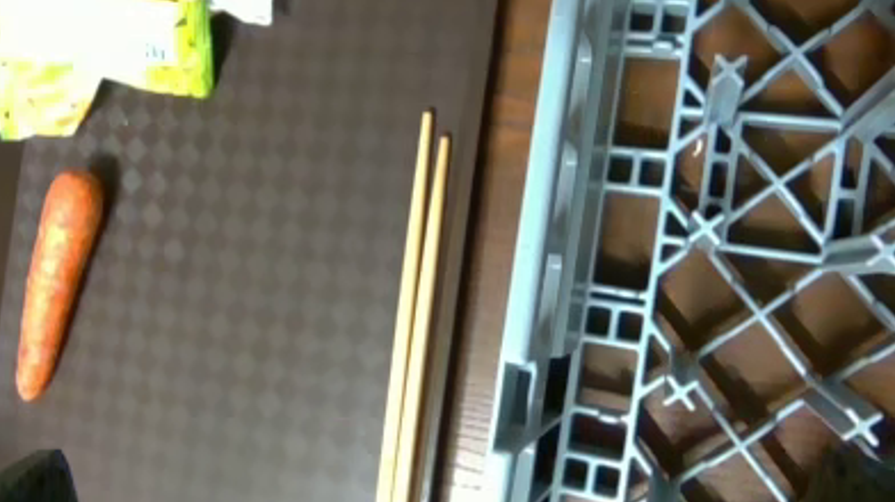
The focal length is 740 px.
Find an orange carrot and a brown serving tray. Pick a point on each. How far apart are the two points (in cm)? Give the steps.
Orange carrot: at (74, 197), depth ≈ 39.7 cm
Brown serving tray: at (211, 411), depth ≈ 39.3 cm
Gap across the image ≈ 13.7 cm
Depth gap = 39.7 − 39.3 = 0.4 cm
Total distance = √(gap across the image² + depth gap²) = √(13.7² + 0.4²) = 13.7 cm
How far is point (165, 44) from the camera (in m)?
0.37
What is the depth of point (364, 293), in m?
0.37
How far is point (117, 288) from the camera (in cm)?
41.5
